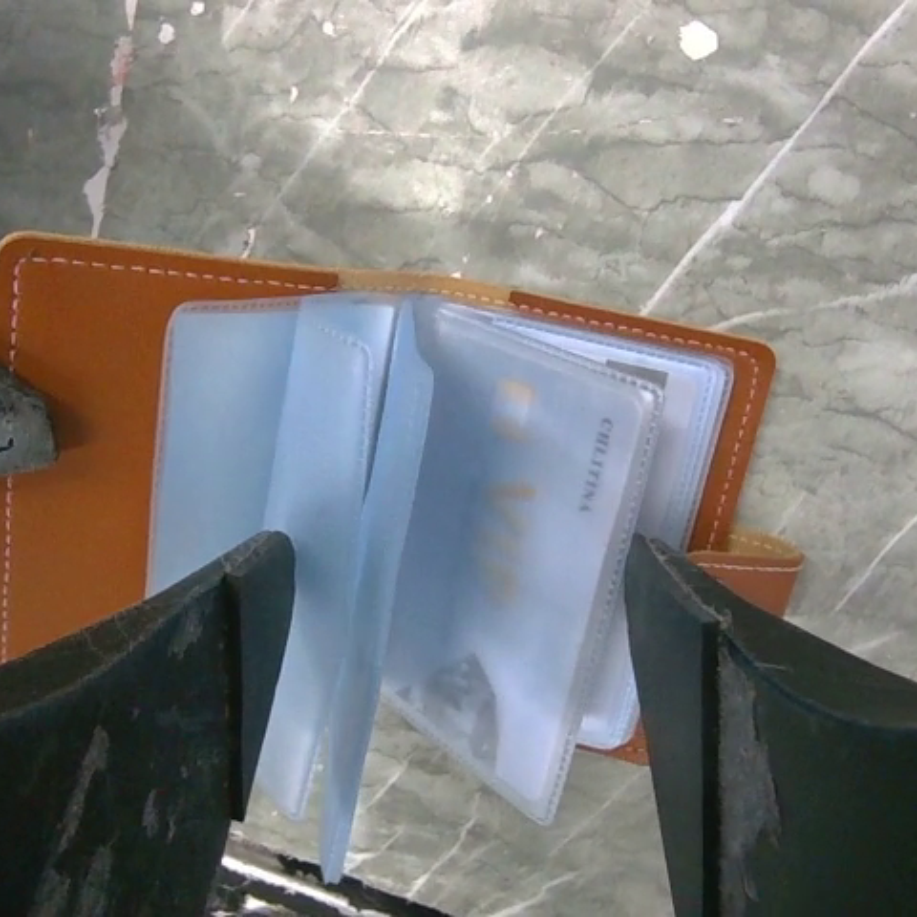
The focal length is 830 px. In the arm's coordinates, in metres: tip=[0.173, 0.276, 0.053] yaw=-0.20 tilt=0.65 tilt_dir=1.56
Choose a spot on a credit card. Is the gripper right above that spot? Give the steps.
Credit card: at (524, 516)
Where the gripper would land: (463, 545)
Error right in the image ~ 0.012 m
Error up in the image ~ 0.007 m
Image right, in the arm's axes = (cos(yaw), sin(yaw)) = (cos(-0.20), sin(-0.20)) = (0.980, -0.199)
Image up, in the arm's axes = (-sin(yaw), cos(yaw)) = (0.199, 0.980)
Move = error right * image right + error up * image up = 0.012 * (0.980, -0.199) + 0.007 * (0.199, 0.980) = (0.013, 0.004) m
Goal = tip + move = (0.173, 0.276) + (0.013, 0.004) = (0.186, 0.280) m
Length of the move = sqrt(0.013**2 + 0.004**2) = 0.014 m
Lined up (within 0.02 m)? 0.014 < 0.02, so yes
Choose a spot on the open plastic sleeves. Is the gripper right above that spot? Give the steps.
Open plastic sleeves: at (237, 421)
Where the gripper would land: (463, 545)
Error right in the image ~ -0.039 m
Error up in the image ~ 0.024 m
Image right, in the arm's axes = (cos(yaw), sin(yaw)) = (cos(-0.20), sin(-0.20)) = (0.980, -0.199)
Image up, in the arm's axes = (-sin(yaw), cos(yaw)) = (0.199, 0.980)
Move = error right * image right + error up * image up = -0.039 * (0.980, -0.199) + 0.024 * (0.199, 0.980) = (-0.033, 0.031) m
Goal = tip + move = (0.173, 0.276) + (-0.033, 0.031) = (0.140, 0.307) m
Length of the move = sqrt((-0.033)**2 + 0.031**2) = 0.045 m
Lined up (within 0.02 m)? 0.045 >= 0.02, so no
